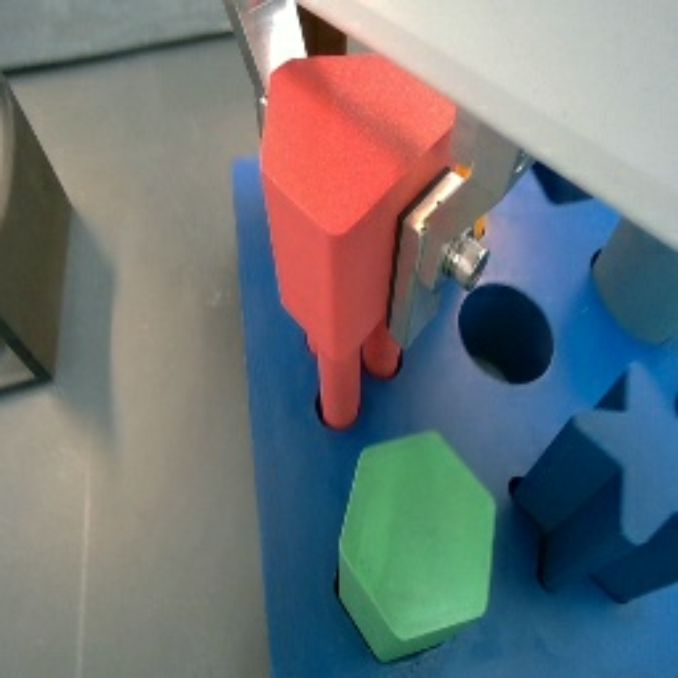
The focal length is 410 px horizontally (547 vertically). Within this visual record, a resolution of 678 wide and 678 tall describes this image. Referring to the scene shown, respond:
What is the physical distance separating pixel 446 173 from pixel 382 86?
1.04 inches

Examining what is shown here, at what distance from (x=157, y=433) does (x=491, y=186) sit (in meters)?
0.195

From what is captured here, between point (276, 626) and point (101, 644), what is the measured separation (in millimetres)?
98

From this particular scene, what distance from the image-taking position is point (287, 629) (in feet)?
0.457

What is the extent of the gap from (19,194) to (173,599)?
0.195 metres

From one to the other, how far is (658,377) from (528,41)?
6.61 inches

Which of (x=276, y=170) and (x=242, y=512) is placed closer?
(x=276, y=170)

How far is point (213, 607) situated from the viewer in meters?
0.188

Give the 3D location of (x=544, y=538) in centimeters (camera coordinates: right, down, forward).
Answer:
(7.7, 5.5, 14.9)

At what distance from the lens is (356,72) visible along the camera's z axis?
0.396 ft

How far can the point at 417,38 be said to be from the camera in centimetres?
7.4

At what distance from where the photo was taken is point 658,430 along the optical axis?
0.114 m

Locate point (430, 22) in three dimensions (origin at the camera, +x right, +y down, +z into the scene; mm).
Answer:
(17, -41, 71)

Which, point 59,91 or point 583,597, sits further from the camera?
point 59,91

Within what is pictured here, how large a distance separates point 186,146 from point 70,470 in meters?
0.206

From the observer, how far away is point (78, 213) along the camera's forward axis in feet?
0.993

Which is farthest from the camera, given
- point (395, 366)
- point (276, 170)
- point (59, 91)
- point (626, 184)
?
point (59, 91)

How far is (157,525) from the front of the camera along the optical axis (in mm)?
204

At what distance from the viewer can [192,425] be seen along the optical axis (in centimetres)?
22.8

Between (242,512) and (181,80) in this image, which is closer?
(242,512)

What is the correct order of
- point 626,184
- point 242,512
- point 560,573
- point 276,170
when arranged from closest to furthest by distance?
point 626,184
point 276,170
point 560,573
point 242,512

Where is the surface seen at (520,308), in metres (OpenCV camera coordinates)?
(0.094, -0.011, 0.205)

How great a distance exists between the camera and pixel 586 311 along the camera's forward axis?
0.635ft
